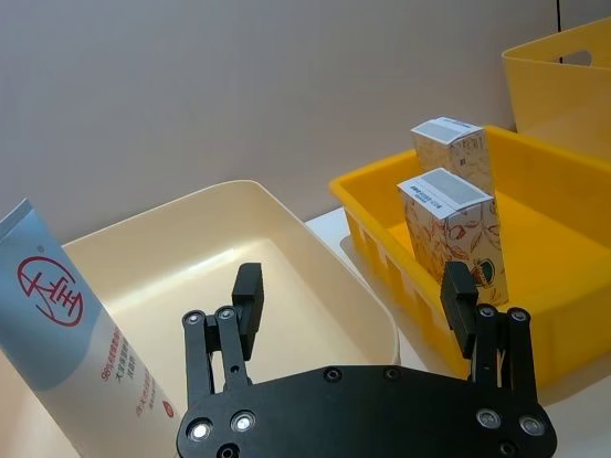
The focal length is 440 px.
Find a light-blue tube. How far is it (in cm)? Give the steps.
Position in the image: (63, 327)
Endpoints: (24, 382), (112, 320)
Size in the image = √((112 − 24)² + (382 − 320)²) = 108 px
Real size ≈ 5.2 cm
Distance from the camera = focal length × real size / size in the image = 440 × 5.2 / 108 = 21.2 cm
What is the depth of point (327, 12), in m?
0.449
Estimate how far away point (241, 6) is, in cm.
41.7
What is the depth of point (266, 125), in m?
0.464
